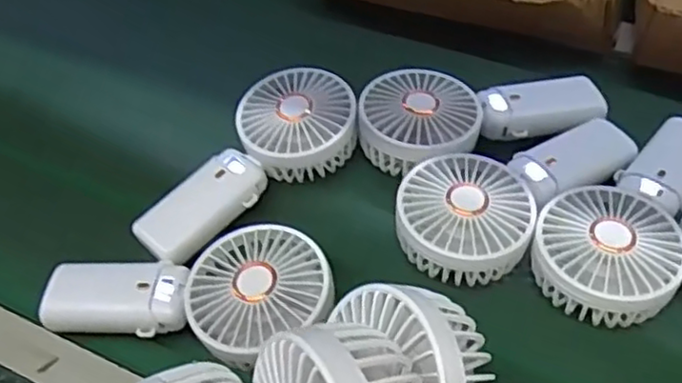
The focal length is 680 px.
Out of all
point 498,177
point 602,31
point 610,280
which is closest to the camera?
point 610,280

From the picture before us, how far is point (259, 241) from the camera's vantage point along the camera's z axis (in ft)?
1.40

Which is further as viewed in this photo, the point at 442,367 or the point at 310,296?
the point at 310,296

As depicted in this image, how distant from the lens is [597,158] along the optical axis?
470mm

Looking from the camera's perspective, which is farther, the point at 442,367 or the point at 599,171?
the point at 599,171

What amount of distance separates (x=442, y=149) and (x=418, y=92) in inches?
2.08

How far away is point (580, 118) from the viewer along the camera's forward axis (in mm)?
499

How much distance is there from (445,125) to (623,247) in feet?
0.47

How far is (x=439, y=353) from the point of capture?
0.27 m

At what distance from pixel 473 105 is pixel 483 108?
0.037 feet

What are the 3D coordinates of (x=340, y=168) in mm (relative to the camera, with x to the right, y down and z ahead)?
(0, -17, 505)

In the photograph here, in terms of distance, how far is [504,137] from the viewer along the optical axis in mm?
498

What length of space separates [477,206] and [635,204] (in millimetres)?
99

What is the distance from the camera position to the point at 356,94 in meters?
0.50

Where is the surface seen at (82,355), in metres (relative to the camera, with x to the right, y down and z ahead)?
(-0.164, 0.104, 0.428)

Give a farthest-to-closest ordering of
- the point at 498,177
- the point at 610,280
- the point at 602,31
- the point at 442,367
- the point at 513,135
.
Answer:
1. the point at 602,31
2. the point at 513,135
3. the point at 498,177
4. the point at 610,280
5. the point at 442,367

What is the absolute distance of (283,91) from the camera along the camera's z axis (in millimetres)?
510

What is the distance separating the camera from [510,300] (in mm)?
426

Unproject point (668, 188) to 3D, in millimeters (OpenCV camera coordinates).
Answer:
(215, -2, 444)

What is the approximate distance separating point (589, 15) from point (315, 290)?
0.32 metres

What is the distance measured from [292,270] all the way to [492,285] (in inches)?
5.11

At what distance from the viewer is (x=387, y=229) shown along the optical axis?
464 mm
